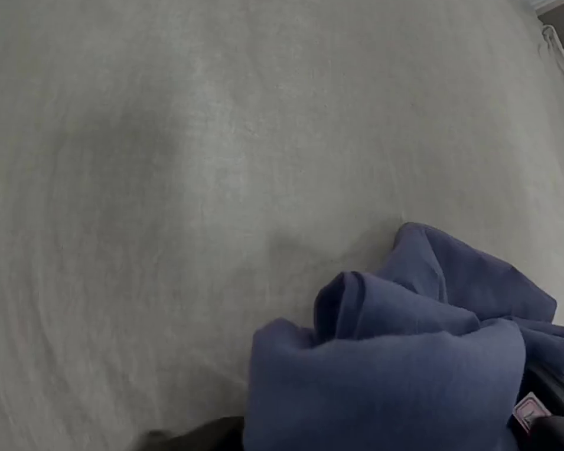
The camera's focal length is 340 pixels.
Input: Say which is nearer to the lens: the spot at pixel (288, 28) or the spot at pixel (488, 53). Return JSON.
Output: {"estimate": "spot at pixel (288, 28)"}
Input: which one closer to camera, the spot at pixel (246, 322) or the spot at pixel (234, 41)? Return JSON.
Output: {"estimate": "spot at pixel (246, 322)"}
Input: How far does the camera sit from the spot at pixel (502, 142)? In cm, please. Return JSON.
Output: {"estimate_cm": 25.8}
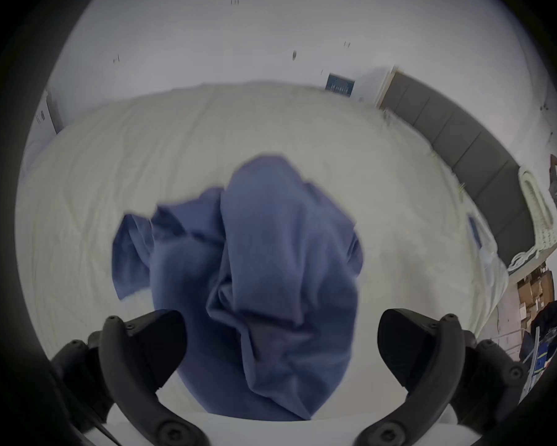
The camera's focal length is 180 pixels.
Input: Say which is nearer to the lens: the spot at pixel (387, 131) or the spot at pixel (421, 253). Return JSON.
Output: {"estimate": "spot at pixel (421, 253)"}
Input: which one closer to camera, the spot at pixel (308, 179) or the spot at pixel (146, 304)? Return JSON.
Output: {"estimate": "spot at pixel (146, 304)"}
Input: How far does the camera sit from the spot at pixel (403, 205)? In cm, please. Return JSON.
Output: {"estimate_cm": 31.0}
